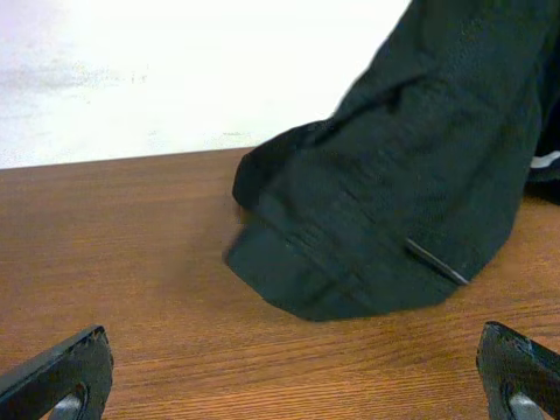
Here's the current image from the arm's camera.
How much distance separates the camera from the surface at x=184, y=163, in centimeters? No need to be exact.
59 centimeters

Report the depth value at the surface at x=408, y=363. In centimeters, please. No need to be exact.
27 centimeters

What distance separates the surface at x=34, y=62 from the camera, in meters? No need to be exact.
0.54 meters

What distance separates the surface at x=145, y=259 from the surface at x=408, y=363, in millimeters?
273 millimeters

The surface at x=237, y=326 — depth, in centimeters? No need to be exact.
32 centimeters

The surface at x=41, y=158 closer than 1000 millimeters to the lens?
yes

